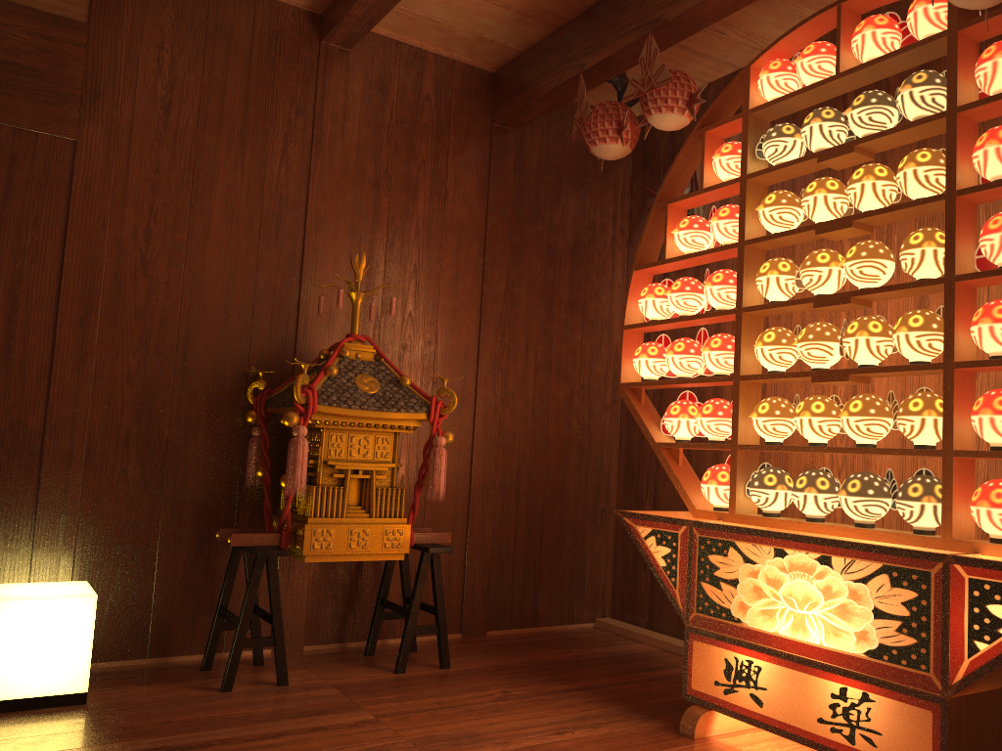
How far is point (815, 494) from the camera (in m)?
2.469
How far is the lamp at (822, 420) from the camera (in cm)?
255.5
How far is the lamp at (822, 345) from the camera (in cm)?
258.7
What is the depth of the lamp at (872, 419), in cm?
242.5
